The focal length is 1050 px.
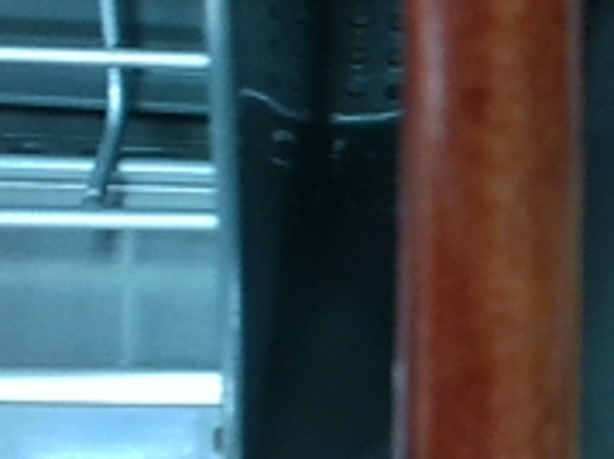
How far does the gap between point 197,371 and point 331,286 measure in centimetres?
2.7

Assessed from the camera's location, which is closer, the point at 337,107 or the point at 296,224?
the point at 296,224

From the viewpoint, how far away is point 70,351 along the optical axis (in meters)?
0.18

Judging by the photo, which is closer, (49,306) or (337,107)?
(49,306)

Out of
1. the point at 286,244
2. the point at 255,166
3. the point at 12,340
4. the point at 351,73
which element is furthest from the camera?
the point at 351,73

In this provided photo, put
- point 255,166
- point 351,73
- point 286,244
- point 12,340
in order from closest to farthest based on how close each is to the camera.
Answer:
point 255,166 < point 286,244 < point 12,340 < point 351,73

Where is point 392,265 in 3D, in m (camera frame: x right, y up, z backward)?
(0.015, -0.006, -0.184)

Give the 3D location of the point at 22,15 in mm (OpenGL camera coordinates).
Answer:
(-60, 45, -225)

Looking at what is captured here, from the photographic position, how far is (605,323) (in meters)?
0.14

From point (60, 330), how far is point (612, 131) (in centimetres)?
9.6

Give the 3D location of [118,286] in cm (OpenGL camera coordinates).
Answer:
(-3.3, -1.0, -19.0)

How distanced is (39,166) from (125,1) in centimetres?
3.8

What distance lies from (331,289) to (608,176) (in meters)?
0.06

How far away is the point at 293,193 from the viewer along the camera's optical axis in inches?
6.41

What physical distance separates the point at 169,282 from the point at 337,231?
31 millimetres

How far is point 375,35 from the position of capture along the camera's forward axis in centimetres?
20.6

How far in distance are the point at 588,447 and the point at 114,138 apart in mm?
120

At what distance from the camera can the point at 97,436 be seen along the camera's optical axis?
17.9 cm

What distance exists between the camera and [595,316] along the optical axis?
14.0 centimetres

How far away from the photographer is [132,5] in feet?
0.73

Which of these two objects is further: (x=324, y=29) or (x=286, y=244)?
(x=324, y=29)

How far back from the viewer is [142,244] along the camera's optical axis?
199 mm

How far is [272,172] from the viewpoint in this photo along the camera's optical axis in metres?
0.14
